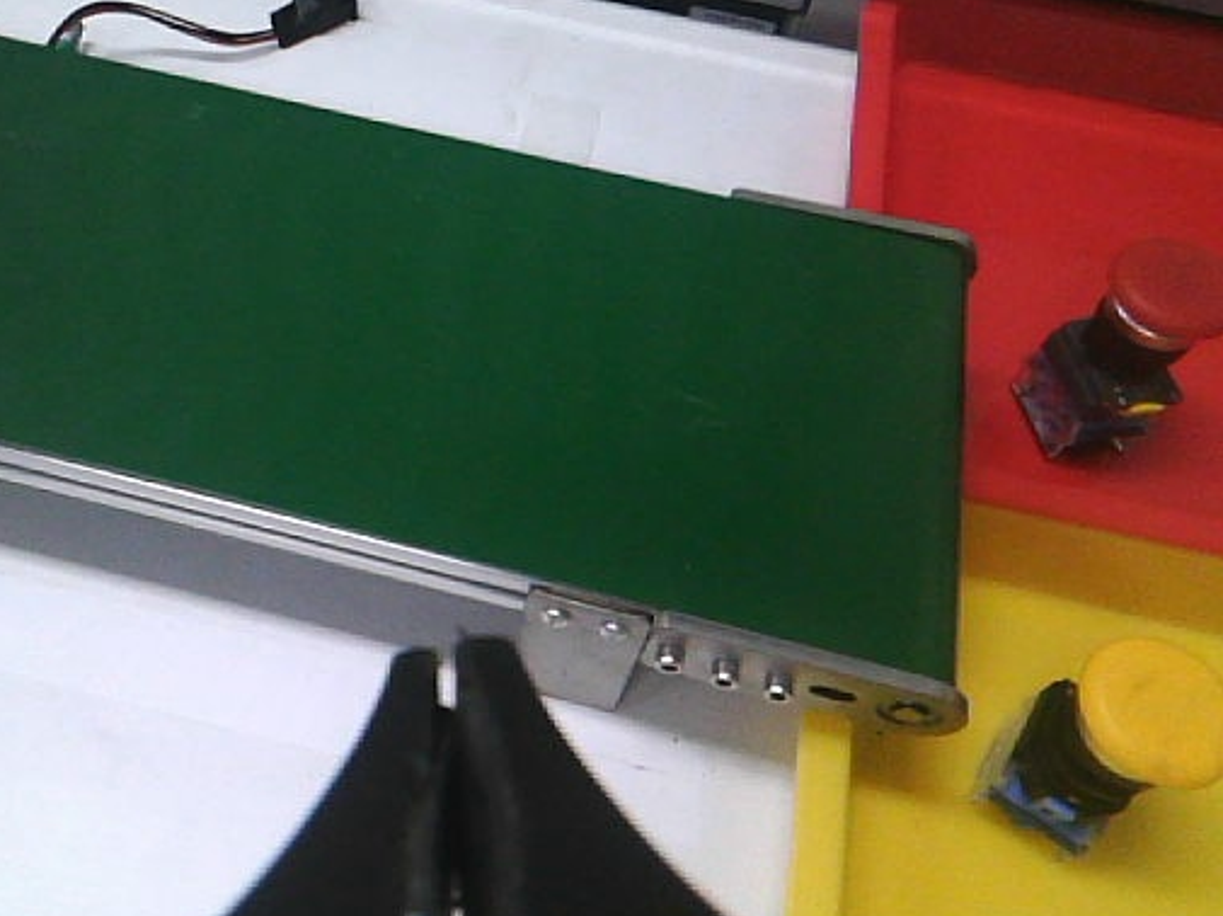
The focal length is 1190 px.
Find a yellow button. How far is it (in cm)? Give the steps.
Position in the image: (1153, 701)
Opposite edges: (1151, 640), (1151, 783)
Size in pixels = 783 - 640 = 143 px
Real size ~ 3.5 cm
Distance = focal length * real size / size in pixels = 1190 * 3.5 / 143 = 29.1 cm
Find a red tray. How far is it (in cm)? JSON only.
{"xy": [1044, 124], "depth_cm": 51.3}
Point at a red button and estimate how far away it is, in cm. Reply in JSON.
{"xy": [1168, 284], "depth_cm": 36.1}
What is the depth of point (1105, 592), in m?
0.385
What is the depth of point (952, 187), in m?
0.488
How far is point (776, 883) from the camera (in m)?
0.341
